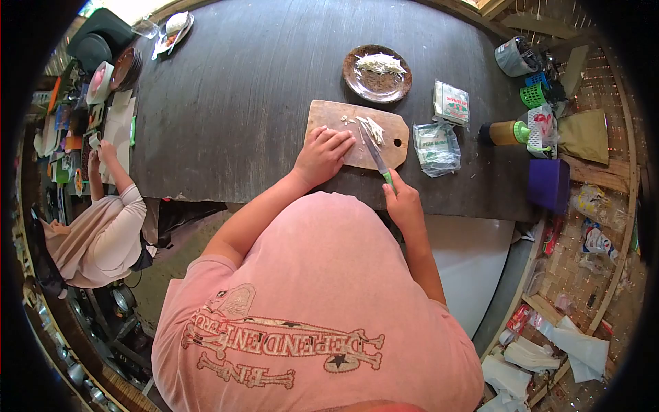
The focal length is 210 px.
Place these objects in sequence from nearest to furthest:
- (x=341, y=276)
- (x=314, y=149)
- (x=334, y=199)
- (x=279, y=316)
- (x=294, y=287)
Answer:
(x=279, y=316) < (x=294, y=287) < (x=341, y=276) < (x=334, y=199) < (x=314, y=149)

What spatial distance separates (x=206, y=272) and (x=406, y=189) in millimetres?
433

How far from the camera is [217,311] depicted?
0.198m

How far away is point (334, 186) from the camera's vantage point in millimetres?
547

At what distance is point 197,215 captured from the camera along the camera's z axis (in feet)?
3.113

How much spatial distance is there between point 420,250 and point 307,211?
256 millimetres

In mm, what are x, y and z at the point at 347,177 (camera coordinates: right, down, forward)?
(38, -96, 549)

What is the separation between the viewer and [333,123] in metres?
0.505

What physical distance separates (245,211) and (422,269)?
16.15 inches

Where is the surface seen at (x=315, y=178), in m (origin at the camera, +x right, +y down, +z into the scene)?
(-0.041, -0.085, 0.498)

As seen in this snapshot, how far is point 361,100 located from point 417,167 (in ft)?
0.787

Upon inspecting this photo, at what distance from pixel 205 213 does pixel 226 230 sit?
2.706 feet

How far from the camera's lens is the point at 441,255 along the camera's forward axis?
730mm

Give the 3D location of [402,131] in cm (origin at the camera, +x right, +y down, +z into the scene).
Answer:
(18.9, -22.2, 51.5)

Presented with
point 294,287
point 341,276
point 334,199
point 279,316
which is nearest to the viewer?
point 279,316

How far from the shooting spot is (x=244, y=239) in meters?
0.404

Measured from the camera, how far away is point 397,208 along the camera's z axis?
0.444 meters

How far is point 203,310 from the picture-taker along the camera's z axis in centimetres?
19.6

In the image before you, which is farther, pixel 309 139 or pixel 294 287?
pixel 309 139

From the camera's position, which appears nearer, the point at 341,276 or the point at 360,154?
the point at 341,276

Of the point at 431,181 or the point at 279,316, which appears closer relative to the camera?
the point at 279,316

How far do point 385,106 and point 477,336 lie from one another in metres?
1.255

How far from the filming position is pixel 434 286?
424 mm
